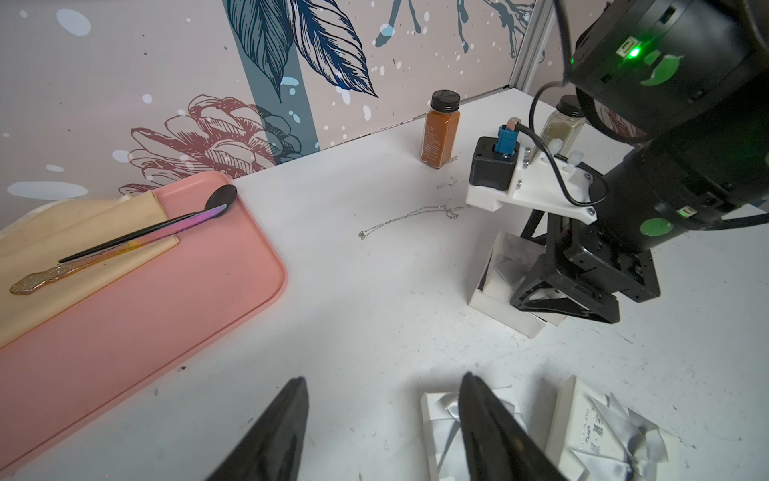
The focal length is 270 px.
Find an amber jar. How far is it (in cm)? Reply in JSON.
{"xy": [441, 119], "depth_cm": 40.5}
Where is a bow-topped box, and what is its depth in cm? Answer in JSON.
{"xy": [604, 443], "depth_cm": 19.8}
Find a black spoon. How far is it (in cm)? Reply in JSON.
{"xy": [225, 194], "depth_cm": 38.7}
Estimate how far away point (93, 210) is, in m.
0.356
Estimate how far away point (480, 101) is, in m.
0.632
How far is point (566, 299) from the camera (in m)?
0.231
